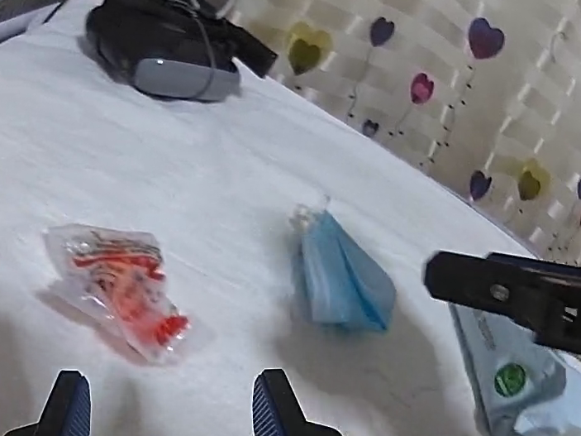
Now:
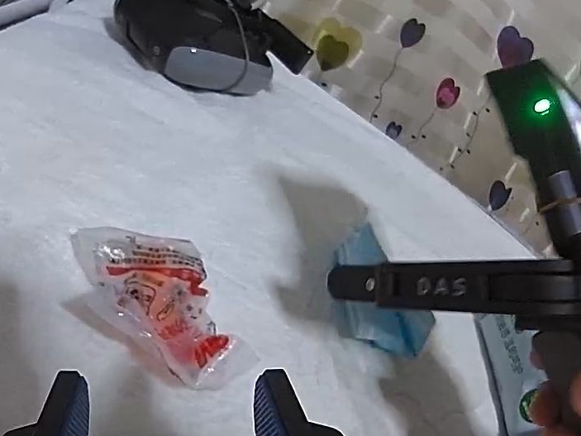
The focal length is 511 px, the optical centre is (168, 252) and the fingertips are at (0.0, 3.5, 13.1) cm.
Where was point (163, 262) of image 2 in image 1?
[124, 252]
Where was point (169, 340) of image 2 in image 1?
[131, 322]
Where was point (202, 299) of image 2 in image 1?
[161, 284]
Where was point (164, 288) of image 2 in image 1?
[125, 275]
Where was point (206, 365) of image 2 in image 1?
[166, 343]
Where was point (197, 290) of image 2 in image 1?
[154, 275]
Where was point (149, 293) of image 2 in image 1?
[112, 280]
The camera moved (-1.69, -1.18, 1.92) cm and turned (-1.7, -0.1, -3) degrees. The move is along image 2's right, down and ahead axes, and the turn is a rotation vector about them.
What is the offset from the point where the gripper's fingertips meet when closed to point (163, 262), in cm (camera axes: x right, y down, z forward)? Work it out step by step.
In image 1: (124, 252)
Lens distortion: small
Without the rotation = (124, 252) rotated by (1.7, 0.1, 3) degrees = (125, 235)
Shift in x = 125 − 163 = -38 px
Pixels from centre = 125 − 168 = -43 px
Depth = (focal length × move right − pixels from centre × move ahead) ÷ shift = (511 × (-1.69) − (-43) × 1.92) ÷ (-38) = (-863.59 − (-82.56)) ÷ (-38) = -781.03 ÷ (-38) = 20.6 cm
Right of the camera = (x − centre x) × depth ÷ focal length = (163 − 168) × 20.6 ÷ 511 = -0.2 cm
Down from the camera = (y − centre y) × depth ÷ focal length = (262 − 252) × 20.6 ÷ 511 = 0.4 cm
From the fingertips = (right, down, depth) − fingertips = (-0.2, 0.4, 20.6) − (0.0, 3.5, 13.1) = (-0.2, -3.1, 7.5) cm
Between the fingers? no
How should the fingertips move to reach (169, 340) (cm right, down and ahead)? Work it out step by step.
In image 1: (131, 322)
Lens distortion: small
Without the rotation = (131, 322) rotated by (1.7, 0.1, 3) degrees = (129, 305)
Shift in x = 129 − 169 = -40 px
Pixels from centre = 129 − 168 = -39 px
Depth = (focal length × move right − pixels from centre × move ahead) ÷ shift = (511 × (-1.69) − (-39) × 1.92) ÷ (-40) = (-863.59 − (-74.88)) ÷ (-40) = -788.71 ÷ (-40) = 19.7 cm
Right of the camera = (x − centre x) × depth ÷ focal length = (169 − 168) × 19.7 ÷ 511 = 0.0 cm
Down from the camera = (y − centre y) × depth ÷ focal length = (340 − 252) × 19.7 ÷ 511 = 3.4 cm
From the fingertips = (right, down, depth) − fingertips = (0.0, 3.4, 19.7) − (0.0, 3.5, 13.1) = (0.0, -0.1, 6.6) cm
Between the fingers? no
